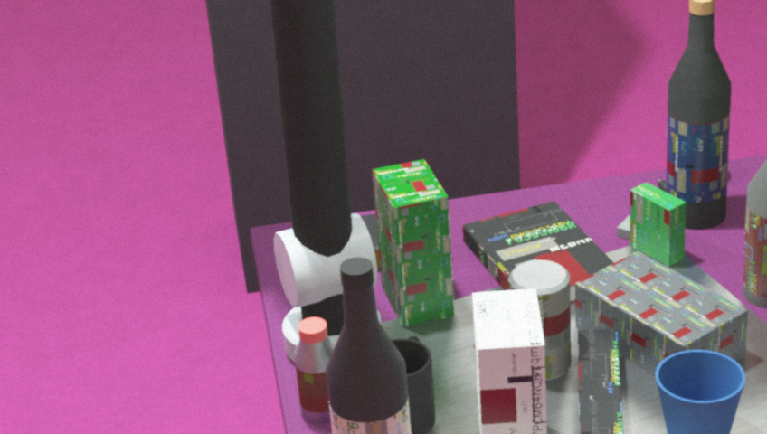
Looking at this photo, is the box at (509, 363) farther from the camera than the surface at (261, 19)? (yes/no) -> No
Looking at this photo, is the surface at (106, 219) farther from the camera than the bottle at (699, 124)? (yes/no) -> Yes
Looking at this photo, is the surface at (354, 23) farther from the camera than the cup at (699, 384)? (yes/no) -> Yes
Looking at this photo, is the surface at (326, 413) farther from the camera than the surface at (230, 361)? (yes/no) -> No
